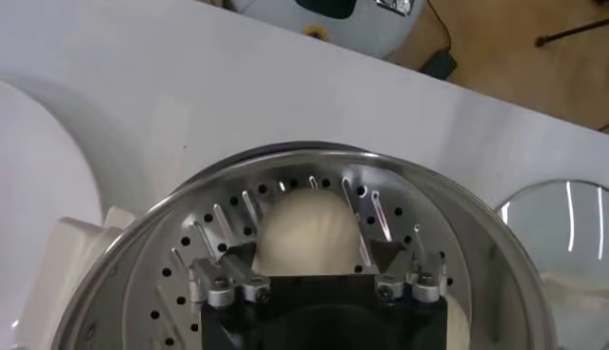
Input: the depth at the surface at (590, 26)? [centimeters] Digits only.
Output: 113.3
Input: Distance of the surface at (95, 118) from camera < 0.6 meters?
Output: yes
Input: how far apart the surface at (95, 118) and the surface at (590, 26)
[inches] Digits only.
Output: 61.8
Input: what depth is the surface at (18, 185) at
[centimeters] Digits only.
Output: 34.5
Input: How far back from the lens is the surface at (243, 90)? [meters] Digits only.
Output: 0.364
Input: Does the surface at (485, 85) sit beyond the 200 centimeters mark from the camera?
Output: no
